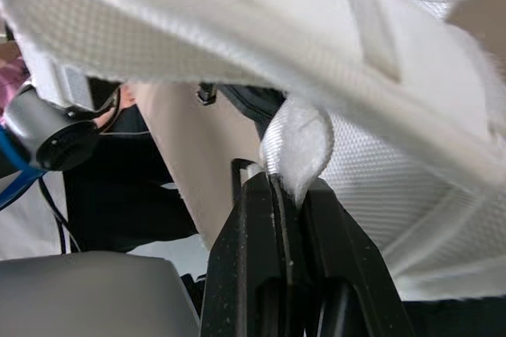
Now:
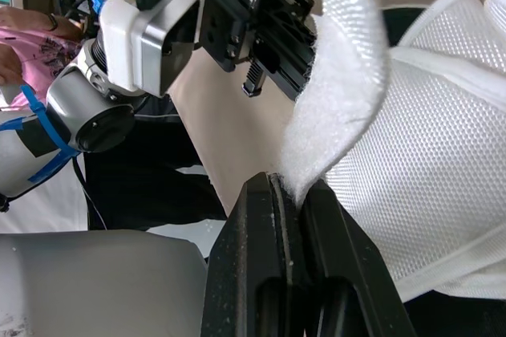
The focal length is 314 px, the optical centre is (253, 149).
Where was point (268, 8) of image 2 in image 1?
hidden
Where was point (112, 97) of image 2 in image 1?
[70, 114]
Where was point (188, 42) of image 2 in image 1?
hidden
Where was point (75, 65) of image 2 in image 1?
[30, 83]
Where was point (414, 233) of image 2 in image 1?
hidden
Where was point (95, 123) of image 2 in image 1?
[54, 142]
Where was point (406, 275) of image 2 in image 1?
hidden
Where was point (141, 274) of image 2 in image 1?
[114, 295]
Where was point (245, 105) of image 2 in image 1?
[209, 115]
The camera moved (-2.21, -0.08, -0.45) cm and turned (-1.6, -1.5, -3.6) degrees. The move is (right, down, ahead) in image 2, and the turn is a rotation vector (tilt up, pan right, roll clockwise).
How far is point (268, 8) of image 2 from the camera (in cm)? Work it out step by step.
Match in image 1: hidden, so can't triangulate
Depth ≈ 16.4 cm
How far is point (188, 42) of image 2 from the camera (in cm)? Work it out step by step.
Match in image 1: hidden, so can't triangulate
Depth ≈ 16.7 cm
